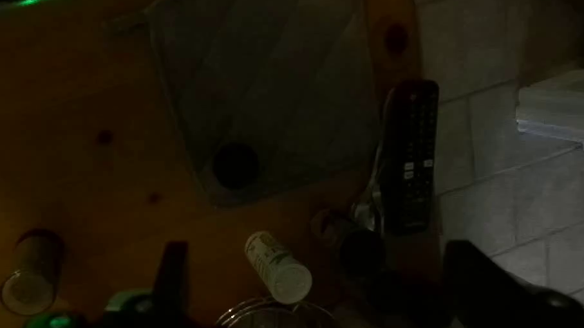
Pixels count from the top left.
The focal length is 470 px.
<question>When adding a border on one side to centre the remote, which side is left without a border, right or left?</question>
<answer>Left</answer>
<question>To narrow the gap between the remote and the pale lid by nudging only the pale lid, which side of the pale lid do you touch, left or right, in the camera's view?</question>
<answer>Left</answer>
